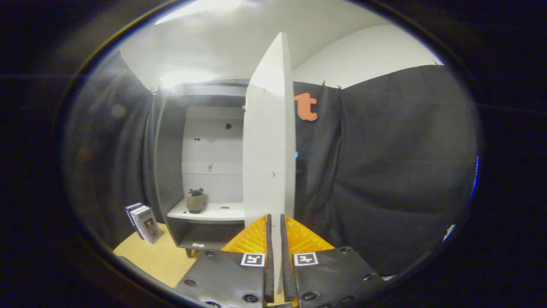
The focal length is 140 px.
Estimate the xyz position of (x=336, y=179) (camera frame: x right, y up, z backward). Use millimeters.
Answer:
(424, -165, -937)

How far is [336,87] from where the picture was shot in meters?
1.016

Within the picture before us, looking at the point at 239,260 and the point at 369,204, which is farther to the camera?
the point at 369,204

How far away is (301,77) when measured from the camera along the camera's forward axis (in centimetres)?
157.3

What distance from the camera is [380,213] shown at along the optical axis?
0.584 meters

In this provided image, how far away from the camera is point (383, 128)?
0.612m

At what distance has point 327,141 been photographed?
2.950 ft

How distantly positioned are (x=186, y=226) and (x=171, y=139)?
511 mm

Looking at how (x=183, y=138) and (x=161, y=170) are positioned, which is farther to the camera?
(x=183, y=138)

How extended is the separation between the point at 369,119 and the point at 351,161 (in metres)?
0.332

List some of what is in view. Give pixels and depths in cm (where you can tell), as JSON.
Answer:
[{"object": "white shelf", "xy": [213, 211], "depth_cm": 49.2}, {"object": "yellowish floor", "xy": [158, 256]}, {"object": "shoe cabinet", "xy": [171, 171], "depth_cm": 48.0}, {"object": "brown fuzzy shoe", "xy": [196, 201], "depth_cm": 45.0}, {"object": "cabinet door", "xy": [269, 141]}]

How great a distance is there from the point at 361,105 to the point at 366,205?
73.6cm

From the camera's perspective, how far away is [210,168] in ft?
2.270

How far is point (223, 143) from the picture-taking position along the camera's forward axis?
28.62 inches

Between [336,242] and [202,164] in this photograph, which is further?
[336,242]

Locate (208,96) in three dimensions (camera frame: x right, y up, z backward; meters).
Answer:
(-0.294, 0.306, -0.491)

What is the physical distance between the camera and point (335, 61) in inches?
38.47

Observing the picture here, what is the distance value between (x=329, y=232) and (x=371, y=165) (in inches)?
27.73
